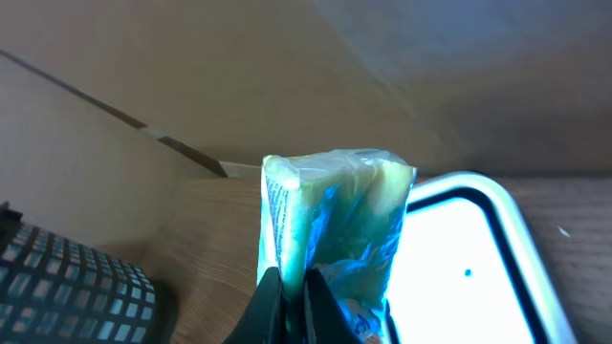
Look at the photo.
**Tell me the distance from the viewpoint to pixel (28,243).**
About 0.428 m

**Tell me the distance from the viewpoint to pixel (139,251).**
About 0.788 m

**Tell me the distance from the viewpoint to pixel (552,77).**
About 0.149 m

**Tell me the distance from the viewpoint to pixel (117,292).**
About 0.461 m

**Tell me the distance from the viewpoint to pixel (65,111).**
About 0.729 m

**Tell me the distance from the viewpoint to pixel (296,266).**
About 0.081 m

